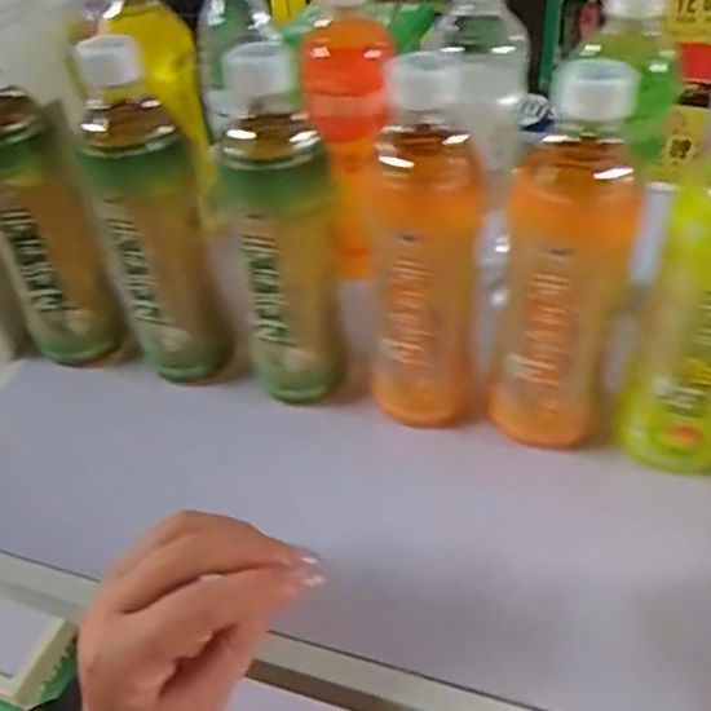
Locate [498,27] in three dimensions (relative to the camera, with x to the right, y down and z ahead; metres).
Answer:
(0.095, -0.218, 0.483)

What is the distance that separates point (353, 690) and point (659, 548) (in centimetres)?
17.5

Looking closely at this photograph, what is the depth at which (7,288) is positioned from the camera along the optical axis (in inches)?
18.63

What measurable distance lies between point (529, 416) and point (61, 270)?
0.30 meters

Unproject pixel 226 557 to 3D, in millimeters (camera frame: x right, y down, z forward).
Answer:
(-54, 85, 305)

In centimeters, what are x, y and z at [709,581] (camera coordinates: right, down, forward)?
(17.6, 11.3, 36.3)

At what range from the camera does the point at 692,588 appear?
1.190 feet

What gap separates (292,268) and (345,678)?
0.22 meters

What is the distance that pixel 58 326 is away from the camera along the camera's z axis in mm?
494

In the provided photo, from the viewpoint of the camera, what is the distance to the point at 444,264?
375 mm

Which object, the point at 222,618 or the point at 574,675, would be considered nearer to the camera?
the point at 222,618

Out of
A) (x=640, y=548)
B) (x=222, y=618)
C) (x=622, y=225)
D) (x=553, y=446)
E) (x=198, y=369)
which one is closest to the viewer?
(x=222, y=618)

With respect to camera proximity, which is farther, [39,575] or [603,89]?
[39,575]

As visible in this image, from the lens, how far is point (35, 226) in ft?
1.44

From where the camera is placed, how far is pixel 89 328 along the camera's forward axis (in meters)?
0.50

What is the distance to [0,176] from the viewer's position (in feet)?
1.35

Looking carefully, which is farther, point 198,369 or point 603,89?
point 198,369

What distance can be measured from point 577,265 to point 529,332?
0.05m

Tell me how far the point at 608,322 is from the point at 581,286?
3.8cm

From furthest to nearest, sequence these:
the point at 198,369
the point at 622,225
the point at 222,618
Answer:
the point at 198,369 → the point at 622,225 → the point at 222,618

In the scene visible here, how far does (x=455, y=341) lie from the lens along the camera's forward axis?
0.41 m

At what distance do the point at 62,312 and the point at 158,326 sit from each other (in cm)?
7.3

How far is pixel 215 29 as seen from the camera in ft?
1.73
